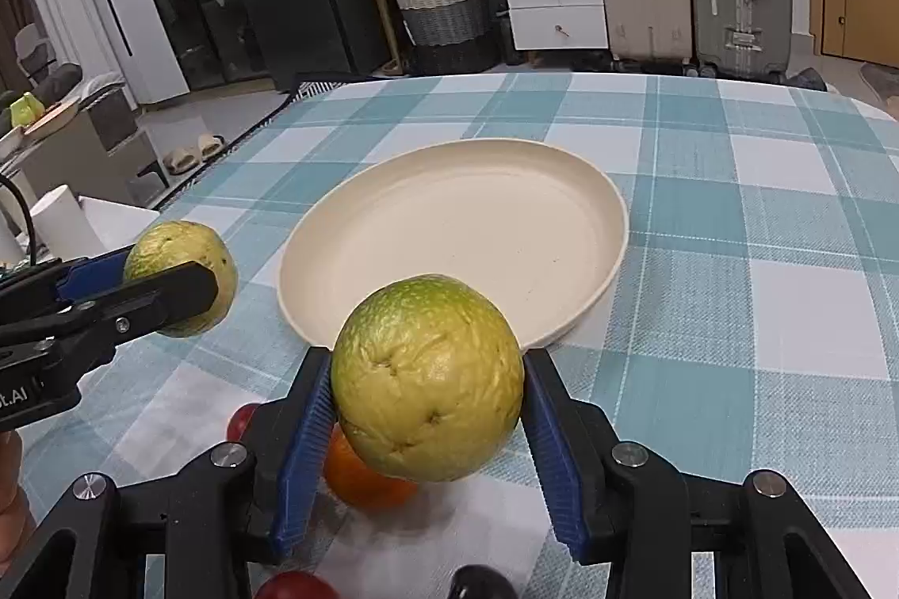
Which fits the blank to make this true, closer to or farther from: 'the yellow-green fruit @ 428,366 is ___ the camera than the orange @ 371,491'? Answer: Closer to.
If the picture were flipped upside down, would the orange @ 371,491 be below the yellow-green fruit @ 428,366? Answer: No.
